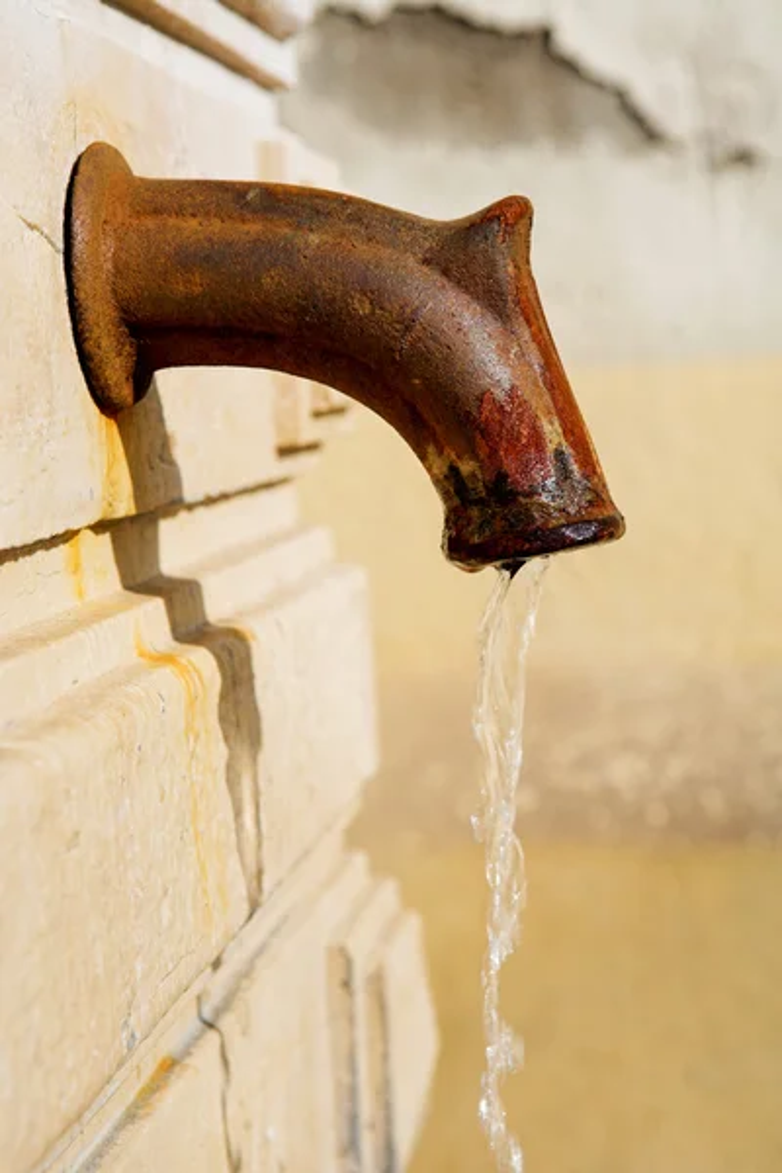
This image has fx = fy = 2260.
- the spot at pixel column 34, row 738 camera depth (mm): 656
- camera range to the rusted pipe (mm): 683
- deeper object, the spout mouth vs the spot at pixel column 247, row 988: spot at pixel column 247, row 988
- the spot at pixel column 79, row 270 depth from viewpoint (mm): 703
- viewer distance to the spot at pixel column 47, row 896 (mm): 651
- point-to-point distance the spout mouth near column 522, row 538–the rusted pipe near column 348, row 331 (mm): 83
